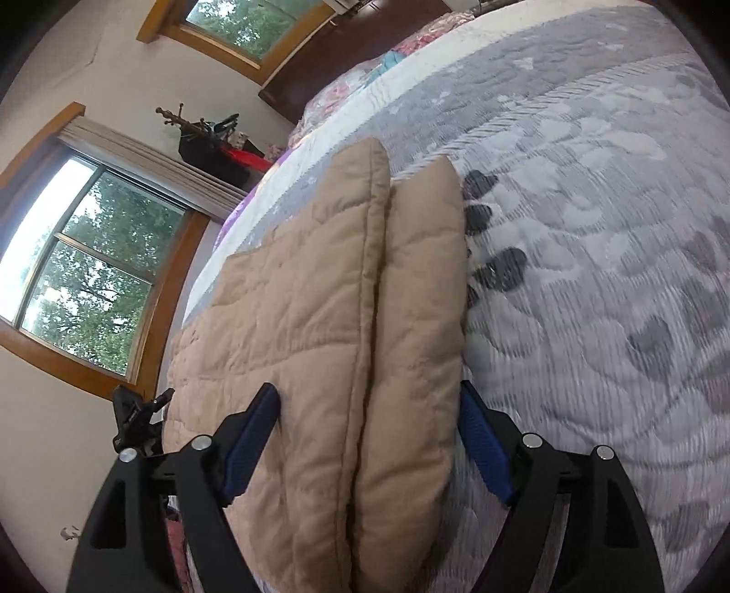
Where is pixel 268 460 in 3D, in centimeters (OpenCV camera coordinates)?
(-4.6, 7.2, 11.4)

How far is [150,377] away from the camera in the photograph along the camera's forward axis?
128.4 centimetres

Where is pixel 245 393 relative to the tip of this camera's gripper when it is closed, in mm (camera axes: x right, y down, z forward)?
(-73, 13, 22)

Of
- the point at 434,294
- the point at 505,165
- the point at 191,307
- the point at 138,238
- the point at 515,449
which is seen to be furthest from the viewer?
the point at 138,238

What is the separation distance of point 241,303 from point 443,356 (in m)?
0.171

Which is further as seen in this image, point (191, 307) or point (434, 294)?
point (191, 307)

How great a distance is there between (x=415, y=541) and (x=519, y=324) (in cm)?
9.3

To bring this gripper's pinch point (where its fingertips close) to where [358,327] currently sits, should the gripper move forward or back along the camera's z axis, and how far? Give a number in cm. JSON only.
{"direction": "back", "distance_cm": 2.3}

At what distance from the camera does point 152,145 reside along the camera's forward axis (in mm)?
1438

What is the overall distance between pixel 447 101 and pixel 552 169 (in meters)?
0.138

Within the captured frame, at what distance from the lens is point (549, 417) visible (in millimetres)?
78

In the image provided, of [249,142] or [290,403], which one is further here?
[249,142]

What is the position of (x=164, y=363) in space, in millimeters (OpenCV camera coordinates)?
(-1238, 322, 1378)

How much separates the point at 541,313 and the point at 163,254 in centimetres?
220.4

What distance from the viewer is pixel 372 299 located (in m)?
0.110

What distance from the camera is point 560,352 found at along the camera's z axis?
8.4cm

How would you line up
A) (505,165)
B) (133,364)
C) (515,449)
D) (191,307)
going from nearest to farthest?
(515,449), (505,165), (191,307), (133,364)

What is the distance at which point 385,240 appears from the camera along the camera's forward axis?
0.401ft

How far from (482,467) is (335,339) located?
0.073 m

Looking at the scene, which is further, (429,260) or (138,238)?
(138,238)

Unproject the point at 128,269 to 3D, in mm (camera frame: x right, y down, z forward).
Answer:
(-1629, -284, 1394)

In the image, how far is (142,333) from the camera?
134.9cm

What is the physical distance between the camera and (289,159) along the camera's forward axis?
493 mm

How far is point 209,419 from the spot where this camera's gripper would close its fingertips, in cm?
14.9

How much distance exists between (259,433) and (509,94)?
0.253m

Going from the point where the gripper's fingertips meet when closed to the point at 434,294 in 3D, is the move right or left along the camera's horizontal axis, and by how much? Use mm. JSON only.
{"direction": "right", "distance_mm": 25}

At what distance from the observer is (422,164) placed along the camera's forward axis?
0.581ft
